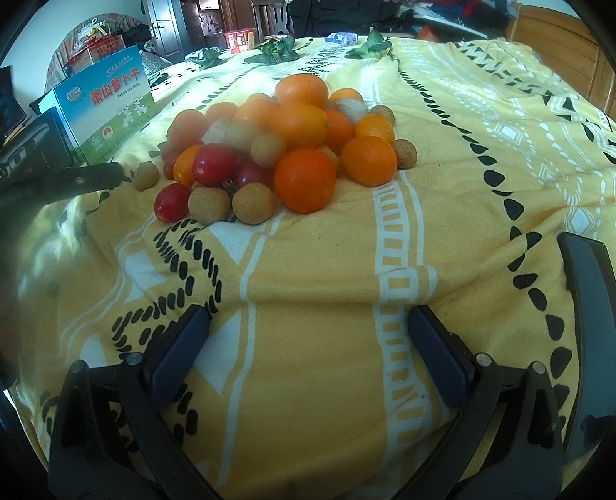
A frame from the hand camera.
- What's the camera depth reading for point (270, 279)? (in mm)
- Roughly 102 mm.
- Tell me which of point (282, 366) and point (313, 195) sits nearer to the lens.
- Point (282, 366).
- Looking at this photo, what's the depth of point (269, 145)? (in mm)
- Roughly 129 mm.
- How far does point (134, 359) sit from point (282, 366)? (in mm)
- Roughly 56 mm.
- Pick the nearer of point (134, 359) and point (259, 89).
- Point (134, 359).
- what is distance of point (161, 109) to the camera
(in mm)
- Roughly 321 mm.
- Between point (161, 109) and point (269, 145), what's the distance? (in mm)
- Roughly 360 mm.
